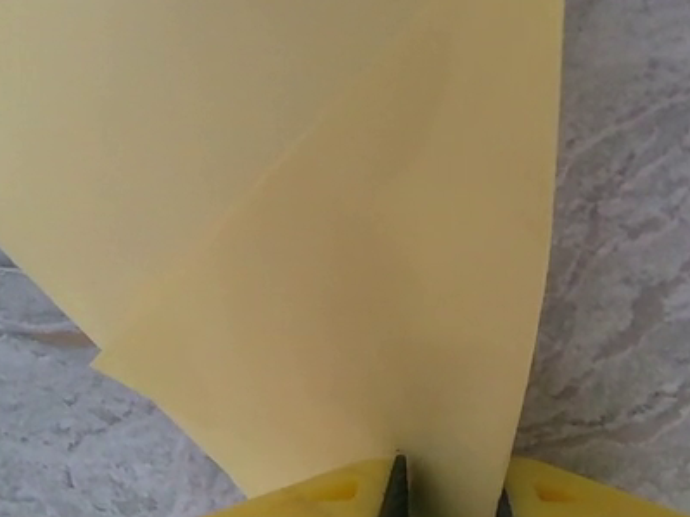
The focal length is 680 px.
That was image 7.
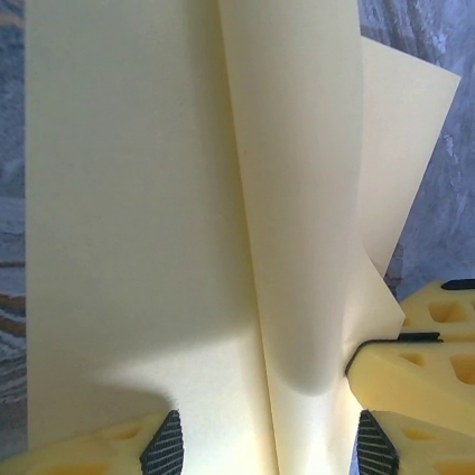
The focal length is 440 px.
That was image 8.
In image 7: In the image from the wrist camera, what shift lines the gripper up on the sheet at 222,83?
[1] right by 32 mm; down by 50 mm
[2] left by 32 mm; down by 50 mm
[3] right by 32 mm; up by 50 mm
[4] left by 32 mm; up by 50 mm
[4]

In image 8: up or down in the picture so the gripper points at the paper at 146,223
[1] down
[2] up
[2]

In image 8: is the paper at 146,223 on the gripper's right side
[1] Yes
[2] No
[2]

